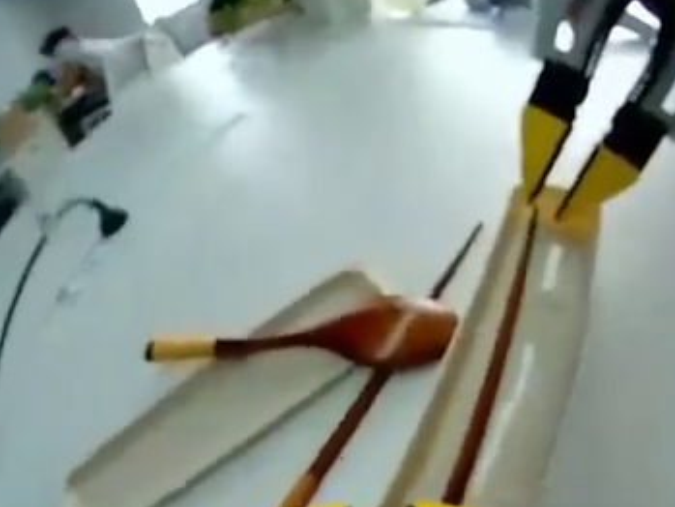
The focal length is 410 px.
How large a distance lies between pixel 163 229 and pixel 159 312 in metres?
0.104

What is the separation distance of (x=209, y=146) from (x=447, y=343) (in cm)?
37.0

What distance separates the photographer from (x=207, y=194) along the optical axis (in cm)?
35.8

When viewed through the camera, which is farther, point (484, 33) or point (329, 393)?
point (484, 33)

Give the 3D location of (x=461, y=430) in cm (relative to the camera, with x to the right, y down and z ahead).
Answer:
(5.1, 7.3, 15.2)

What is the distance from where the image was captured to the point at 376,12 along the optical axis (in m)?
0.678

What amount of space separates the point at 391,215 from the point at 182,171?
26.9cm

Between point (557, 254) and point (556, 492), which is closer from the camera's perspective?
point (556, 492)

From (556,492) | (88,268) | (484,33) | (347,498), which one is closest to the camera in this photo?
(556,492)

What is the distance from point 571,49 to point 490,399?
153mm

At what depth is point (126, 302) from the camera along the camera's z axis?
0.955 feet

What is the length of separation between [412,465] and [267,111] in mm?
421

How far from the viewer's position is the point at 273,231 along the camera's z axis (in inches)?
11.19

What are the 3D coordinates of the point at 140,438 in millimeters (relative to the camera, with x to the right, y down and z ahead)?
(-120, 102, 200)

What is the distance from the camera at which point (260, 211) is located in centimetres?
30.7

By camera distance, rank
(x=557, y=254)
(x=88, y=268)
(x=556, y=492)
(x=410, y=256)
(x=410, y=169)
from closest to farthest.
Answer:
(x=556, y=492)
(x=557, y=254)
(x=410, y=256)
(x=410, y=169)
(x=88, y=268)

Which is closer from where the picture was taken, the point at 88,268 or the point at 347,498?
the point at 347,498

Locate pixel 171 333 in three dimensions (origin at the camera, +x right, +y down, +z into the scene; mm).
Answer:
(-111, 49, 249)

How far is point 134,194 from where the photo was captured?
1.406 ft

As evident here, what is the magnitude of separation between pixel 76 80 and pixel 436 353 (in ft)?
8.981

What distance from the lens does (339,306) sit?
0.219m

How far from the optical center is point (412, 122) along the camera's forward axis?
338 millimetres

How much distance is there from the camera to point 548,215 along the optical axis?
8.45 inches
